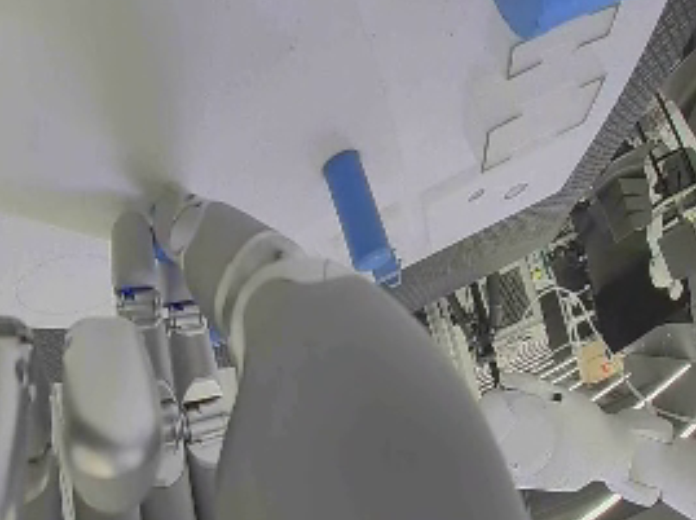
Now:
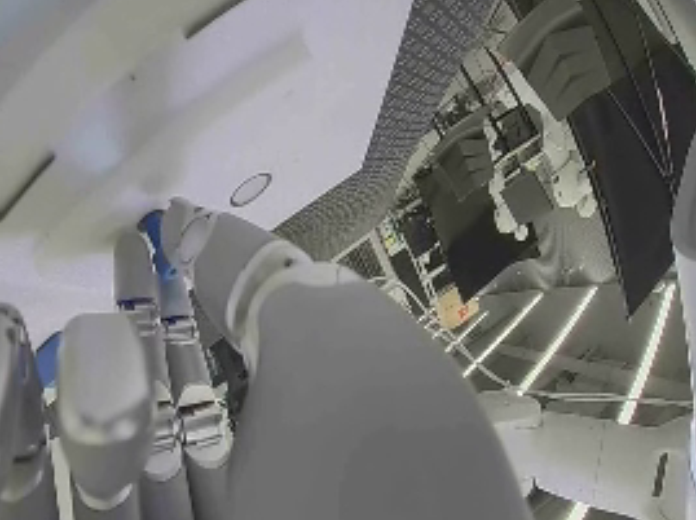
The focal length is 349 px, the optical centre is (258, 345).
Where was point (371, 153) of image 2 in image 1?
[567, 182]
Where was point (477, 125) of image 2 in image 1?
[638, 163]
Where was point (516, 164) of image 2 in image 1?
[675, 212]
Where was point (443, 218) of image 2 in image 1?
[596, 259]
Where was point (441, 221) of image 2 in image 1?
[593, 261]
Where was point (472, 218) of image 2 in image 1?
[626, 264]
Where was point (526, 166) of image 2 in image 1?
[685, 216]
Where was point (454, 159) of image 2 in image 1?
[612, 195]
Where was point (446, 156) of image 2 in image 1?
[605, 191]
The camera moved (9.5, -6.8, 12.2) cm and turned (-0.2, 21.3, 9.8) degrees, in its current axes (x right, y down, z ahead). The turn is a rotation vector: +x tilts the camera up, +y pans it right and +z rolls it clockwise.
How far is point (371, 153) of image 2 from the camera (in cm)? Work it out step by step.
Same point in image 1: (567, 182)
Lens distortion: too large to triangulate
Depth ≈ 24.1 cm
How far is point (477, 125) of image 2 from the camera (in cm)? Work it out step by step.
Same point in image 1: (638, 163)
Lens distortion: too large to triangulate
Depth ≈ 163.1 cm
